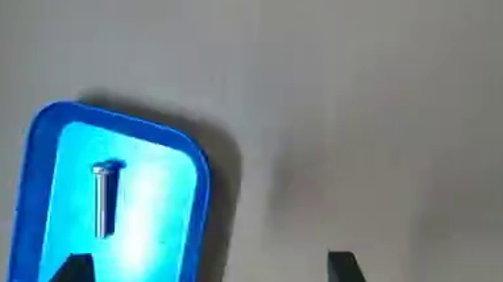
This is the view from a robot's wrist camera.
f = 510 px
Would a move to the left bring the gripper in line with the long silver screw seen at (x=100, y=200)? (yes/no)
yes
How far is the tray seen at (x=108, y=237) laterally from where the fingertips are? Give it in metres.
0.050m left
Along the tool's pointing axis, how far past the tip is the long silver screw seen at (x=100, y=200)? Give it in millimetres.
59mm
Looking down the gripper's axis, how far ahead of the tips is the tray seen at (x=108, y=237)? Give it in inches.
2.6in
